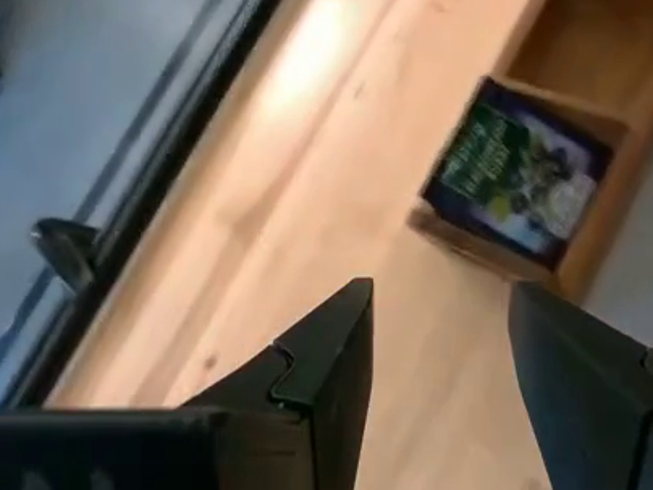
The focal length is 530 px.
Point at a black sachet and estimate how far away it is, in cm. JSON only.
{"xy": [516, 181], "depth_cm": 24.8}
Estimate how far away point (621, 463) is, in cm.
6.5
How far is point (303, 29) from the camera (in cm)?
39.0
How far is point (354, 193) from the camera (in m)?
0.328
